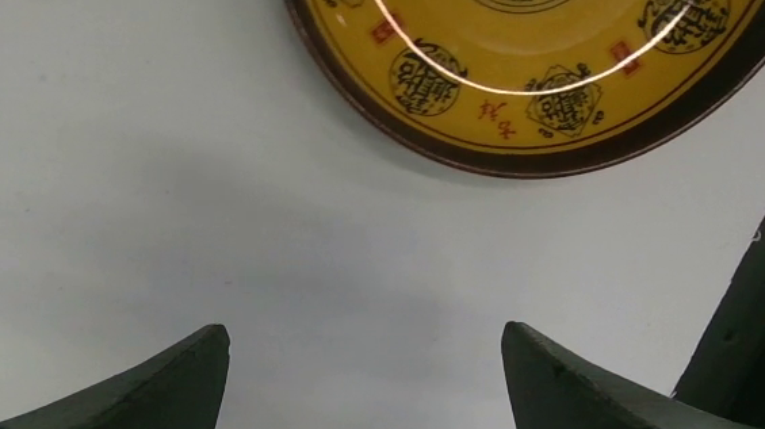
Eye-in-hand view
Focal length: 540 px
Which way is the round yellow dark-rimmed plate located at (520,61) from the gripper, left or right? right
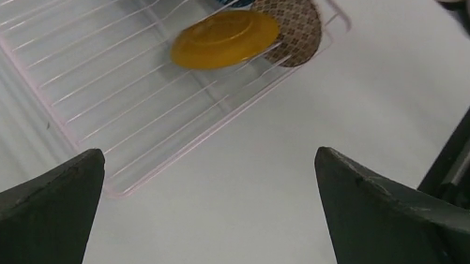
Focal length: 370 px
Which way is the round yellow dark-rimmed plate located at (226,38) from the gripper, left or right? right
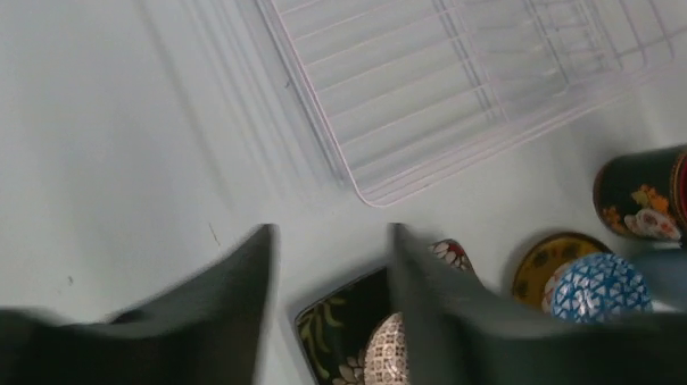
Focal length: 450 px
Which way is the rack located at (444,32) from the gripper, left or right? right
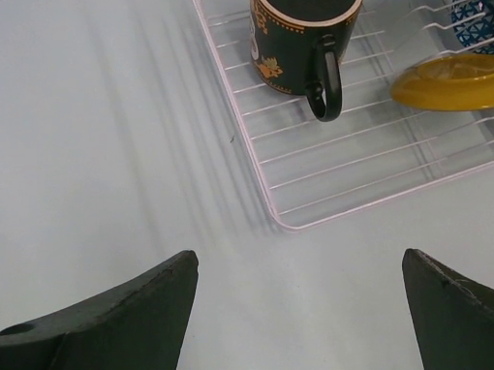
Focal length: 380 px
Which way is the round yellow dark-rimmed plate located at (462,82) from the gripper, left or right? right
